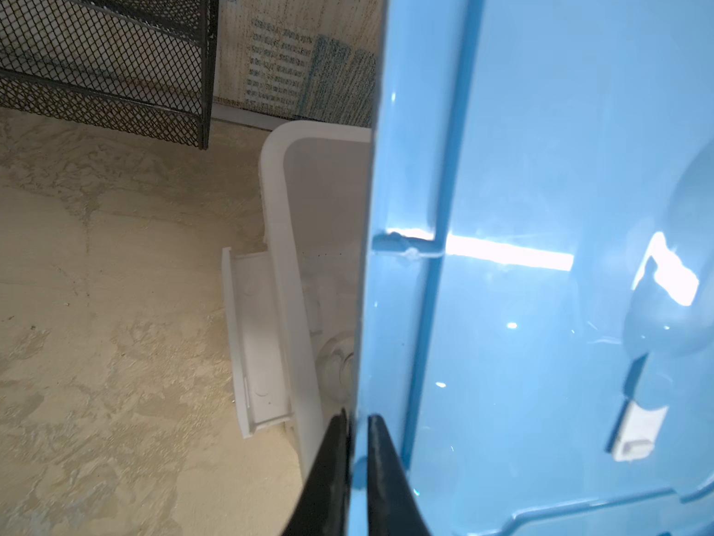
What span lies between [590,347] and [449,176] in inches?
3.48

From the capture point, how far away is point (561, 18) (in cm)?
7.1

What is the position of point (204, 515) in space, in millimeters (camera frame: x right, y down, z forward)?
(-123, 187, 256)

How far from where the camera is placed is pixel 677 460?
0.151 m

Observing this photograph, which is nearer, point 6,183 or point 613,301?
point 613,301

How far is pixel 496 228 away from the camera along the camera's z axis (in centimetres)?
9.0

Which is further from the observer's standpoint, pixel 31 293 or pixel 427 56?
pixel 31 293

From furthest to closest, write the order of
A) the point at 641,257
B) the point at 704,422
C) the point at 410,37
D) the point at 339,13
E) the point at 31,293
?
the point at 339,13 > the point at 31,293 > the point at 704,422 > the point at 641,257 > the point at 410,37

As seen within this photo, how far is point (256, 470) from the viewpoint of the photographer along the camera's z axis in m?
0.280

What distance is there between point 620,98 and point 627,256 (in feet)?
0.164

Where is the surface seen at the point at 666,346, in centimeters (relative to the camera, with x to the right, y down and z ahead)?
(12.3, 2.9, 12.3)

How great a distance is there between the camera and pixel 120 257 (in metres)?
0.282

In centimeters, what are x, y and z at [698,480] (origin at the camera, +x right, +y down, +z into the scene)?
(17.2, 10.0, 15.9)

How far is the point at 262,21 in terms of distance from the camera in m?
0.315

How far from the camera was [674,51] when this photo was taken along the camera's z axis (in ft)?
0.262

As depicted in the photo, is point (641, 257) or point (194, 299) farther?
point (194, 299)

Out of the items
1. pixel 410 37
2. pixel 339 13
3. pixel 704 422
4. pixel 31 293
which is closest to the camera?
pixel 410 37

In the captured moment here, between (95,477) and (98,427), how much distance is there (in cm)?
3.2

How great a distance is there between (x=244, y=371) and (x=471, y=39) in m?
0.166

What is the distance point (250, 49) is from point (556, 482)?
428mm

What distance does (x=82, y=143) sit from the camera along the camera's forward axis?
300 millimetres

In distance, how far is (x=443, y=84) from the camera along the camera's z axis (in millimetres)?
72

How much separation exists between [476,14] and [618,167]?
0.060 m
